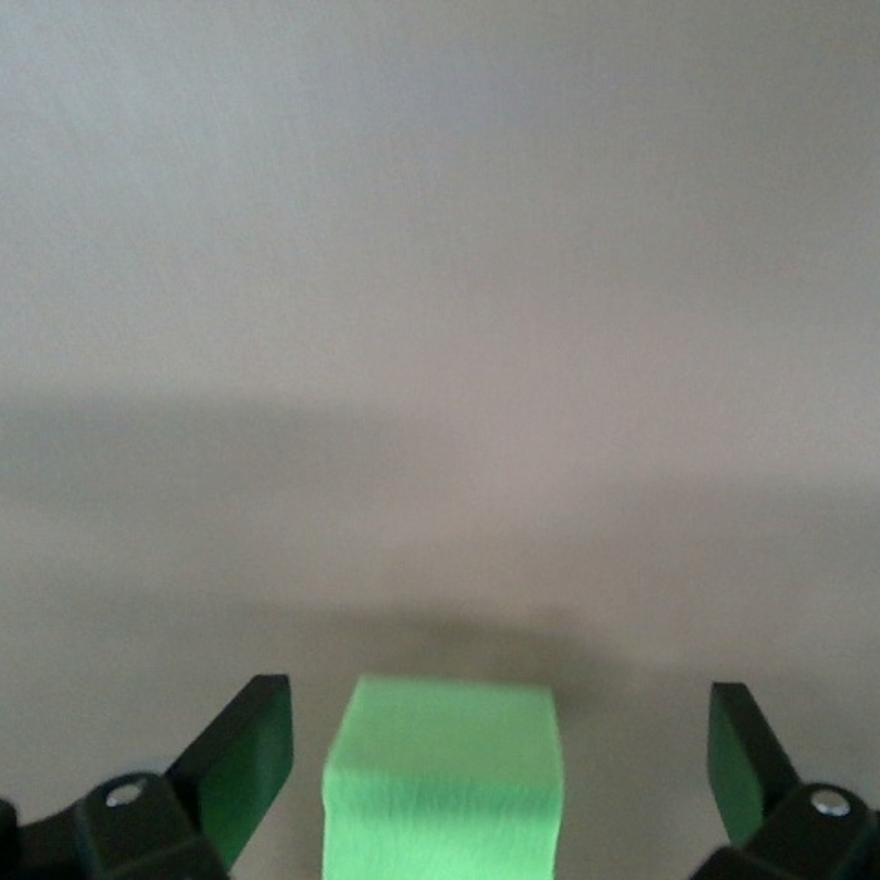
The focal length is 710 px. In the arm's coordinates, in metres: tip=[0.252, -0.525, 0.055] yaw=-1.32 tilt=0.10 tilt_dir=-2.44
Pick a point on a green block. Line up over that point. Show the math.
Green block: at (444, 772)
Going straight down, the gripper lands at: (505, 612)
Error right in the picture ≈ -0.012 m
Error up in the picture ≈ -0.007 m
Picture right, in the arm's axes = (cos(yaw), sin(yaw)) = (cos(-1.32), sin(-1.32)) = (0.248, -0.969)
Picture up, in the arm's axes = (-sin(yaw), cos(yaw)) = (0.969, 0.248)
Move = error right × picture right + error up × picture up = -0.012 × (0.248, -0.969) + (-0.007) × (0.969, 0.248) = (-0.010, 0.010) m
Goal = tip + move = (0.252, -0.525) + (-0.010, 0.010) = (0.242, -0.515) m
Distance to move = √((-0.010)² + 0.010²) = 0.014 m
Lined up before moving (within 0.02 m)? 0.014 < 0.02, so yes
